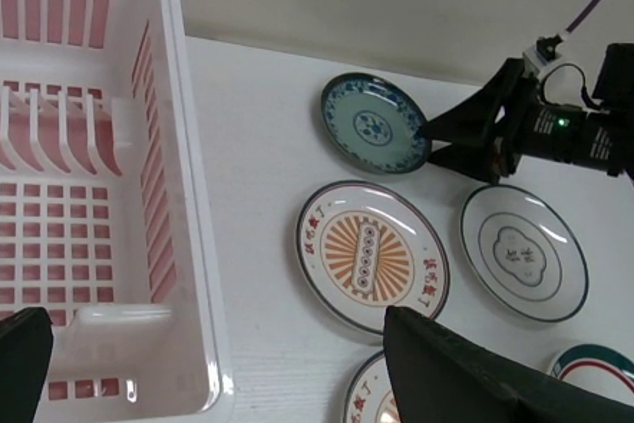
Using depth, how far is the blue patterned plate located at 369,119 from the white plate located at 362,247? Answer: 185 mm
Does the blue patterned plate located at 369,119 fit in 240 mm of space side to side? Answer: Yep
